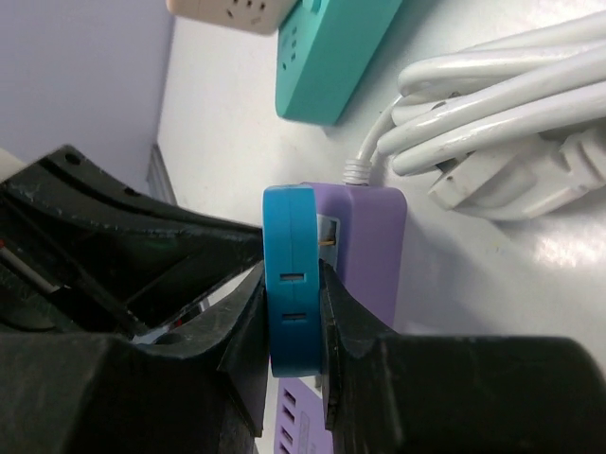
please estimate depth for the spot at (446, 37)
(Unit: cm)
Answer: 13.7
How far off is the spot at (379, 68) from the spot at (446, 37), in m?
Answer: 0.036
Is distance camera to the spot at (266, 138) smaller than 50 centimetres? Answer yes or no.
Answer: yes
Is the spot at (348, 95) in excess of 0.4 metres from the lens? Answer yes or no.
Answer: no
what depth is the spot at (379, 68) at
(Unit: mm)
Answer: 167
